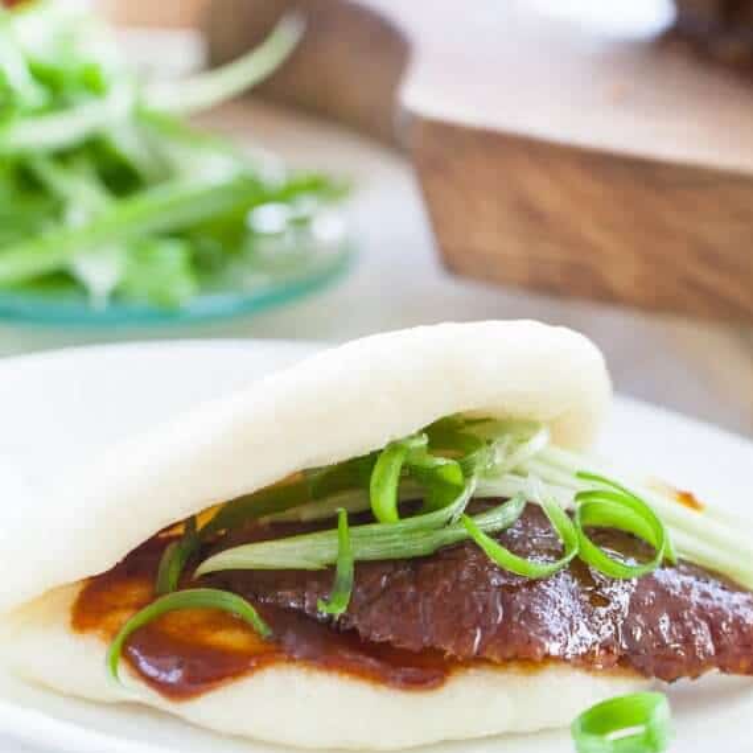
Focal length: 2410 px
Input: Can you estimate how long the green garnish seen at (363,542) is in centimetres?
Output: ~5 centimetres.
Input: How far off is the scallion slice on plate from whoever took this picture in centimetres?
Output: ~39 centimetres.
Input: Where along the depth axis is the shredded scallion seen at (181,604), counting from the camera in centimetres?
Output: ~39 centimetres.
